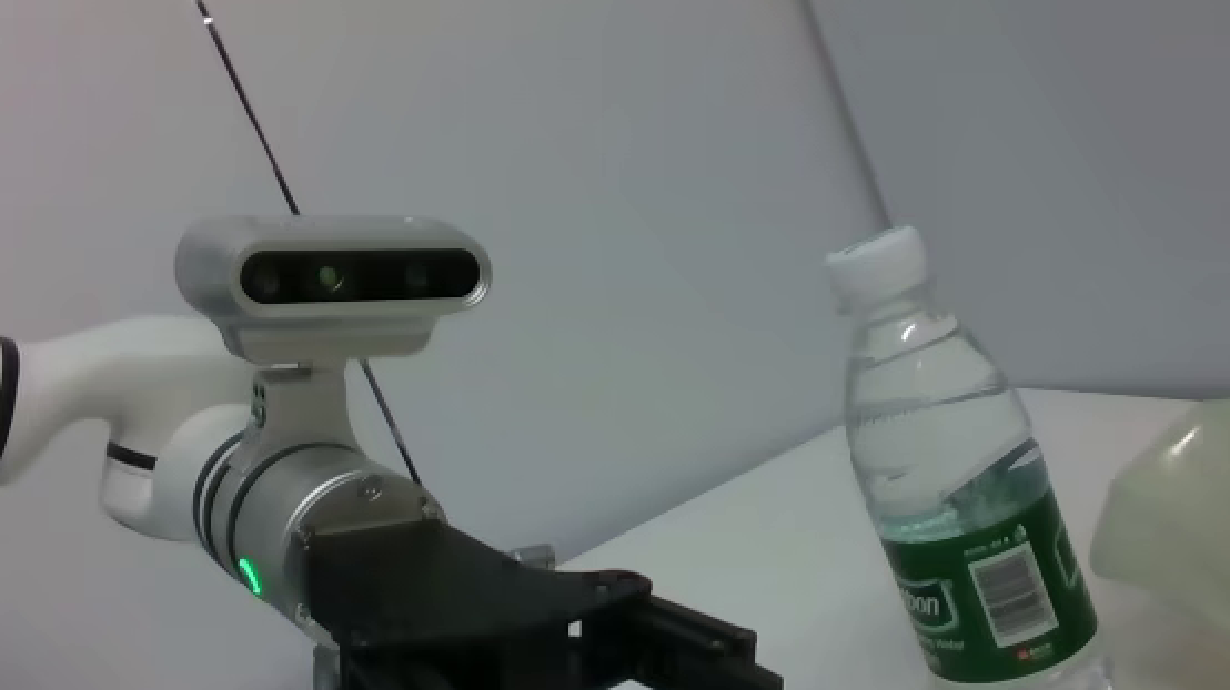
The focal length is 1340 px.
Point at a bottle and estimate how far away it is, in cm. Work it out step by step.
Location: (949, 469)
Edge pixels: (874, 520), (1044, 462)
Span in the image = sqrt((1044 - 874)**2 + (520 - 462)**2) = 180 px
Real span ~ 5.8 cm
Distance = focal length * real span / span in the image = 1340 * 5.8 / 180 = 43.2 cm
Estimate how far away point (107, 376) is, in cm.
46.9
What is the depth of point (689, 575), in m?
0.746
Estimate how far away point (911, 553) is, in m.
0.444
